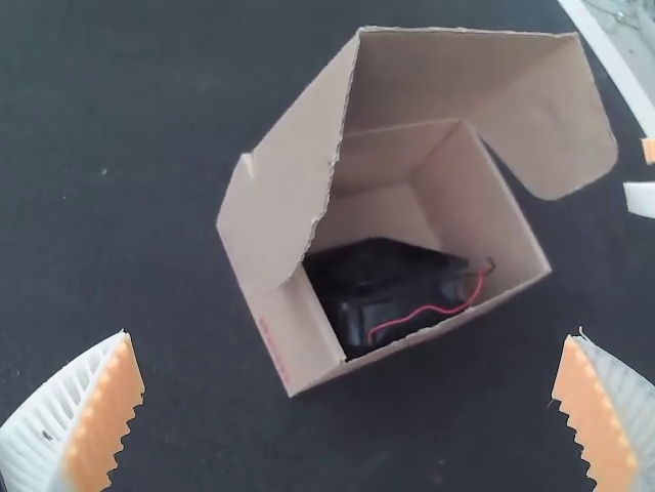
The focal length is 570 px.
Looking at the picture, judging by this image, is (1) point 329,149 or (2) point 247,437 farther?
(2) point 247,437

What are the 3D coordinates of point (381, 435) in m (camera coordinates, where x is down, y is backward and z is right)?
(0.121, -0.366, 0.019)

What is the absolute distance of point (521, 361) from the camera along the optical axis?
1.446ft

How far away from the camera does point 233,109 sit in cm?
43.4

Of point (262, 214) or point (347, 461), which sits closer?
point (262, 214)

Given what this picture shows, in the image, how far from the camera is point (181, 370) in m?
0.332

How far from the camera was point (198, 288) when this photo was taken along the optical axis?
0.360 meters

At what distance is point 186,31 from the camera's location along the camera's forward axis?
1.480 feet

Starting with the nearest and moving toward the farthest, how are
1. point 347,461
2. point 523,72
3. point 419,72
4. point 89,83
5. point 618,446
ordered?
point 618,446 < point 419,72 < point 523,72 < point 347,461 < point 89,83

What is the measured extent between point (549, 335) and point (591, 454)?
383mm

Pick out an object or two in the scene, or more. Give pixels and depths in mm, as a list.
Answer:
- black square cooling fan (394, 287): 309 mm

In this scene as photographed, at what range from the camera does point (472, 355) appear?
424 mm

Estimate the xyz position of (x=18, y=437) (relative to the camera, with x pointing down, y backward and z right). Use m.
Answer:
(0.035, -0.085, -0.065)

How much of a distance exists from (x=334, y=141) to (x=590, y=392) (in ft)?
0.453

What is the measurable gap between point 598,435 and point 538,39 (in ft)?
0.775

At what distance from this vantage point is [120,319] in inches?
12.92

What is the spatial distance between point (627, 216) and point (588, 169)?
12.33 inches

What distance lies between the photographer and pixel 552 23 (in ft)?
2.458
